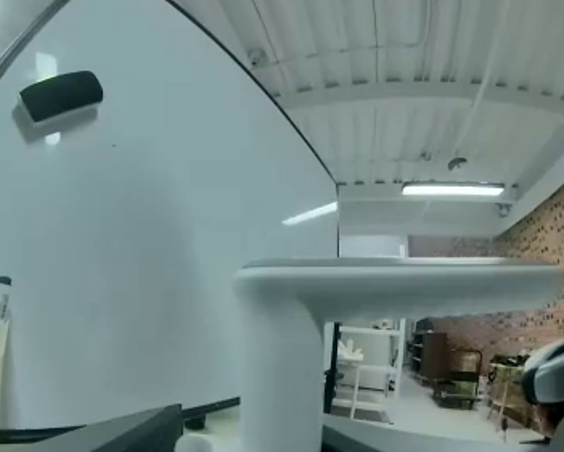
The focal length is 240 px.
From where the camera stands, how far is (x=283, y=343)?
0.068 metres

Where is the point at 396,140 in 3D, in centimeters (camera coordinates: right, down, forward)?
(121.4, -92.3, 257.2)

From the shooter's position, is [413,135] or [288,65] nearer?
[288,65]

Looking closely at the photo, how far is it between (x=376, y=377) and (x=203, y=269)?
166.49 inches

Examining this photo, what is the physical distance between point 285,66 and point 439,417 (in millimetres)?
4017

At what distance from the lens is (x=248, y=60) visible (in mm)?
1820

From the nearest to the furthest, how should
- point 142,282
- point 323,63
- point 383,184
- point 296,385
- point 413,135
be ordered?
point 296,385
point 142,282
point 323,63
point 413,135
point 383,184

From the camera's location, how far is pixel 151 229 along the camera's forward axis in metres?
0.354

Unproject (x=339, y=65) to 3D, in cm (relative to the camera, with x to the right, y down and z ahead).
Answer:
(48.7, -127.8, 185.5)

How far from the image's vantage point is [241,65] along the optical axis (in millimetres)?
692

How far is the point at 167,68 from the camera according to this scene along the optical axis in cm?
44.2

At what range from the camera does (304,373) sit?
65 mm

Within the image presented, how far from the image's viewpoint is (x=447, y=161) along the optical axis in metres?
2.739

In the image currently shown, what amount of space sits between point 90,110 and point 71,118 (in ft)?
0.116

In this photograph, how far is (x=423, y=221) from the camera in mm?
3513

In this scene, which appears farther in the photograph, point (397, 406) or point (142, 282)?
point (397, 406)

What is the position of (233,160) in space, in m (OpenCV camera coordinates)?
(-0.110, -0.158, 0.572)

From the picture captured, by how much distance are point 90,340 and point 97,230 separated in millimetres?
152

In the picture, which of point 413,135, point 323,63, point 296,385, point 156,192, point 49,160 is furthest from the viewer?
point 413,135

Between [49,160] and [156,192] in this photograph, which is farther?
[156,192]

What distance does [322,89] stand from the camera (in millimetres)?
2066

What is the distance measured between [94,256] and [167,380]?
0.765ft

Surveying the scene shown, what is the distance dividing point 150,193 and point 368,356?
345.9 cm
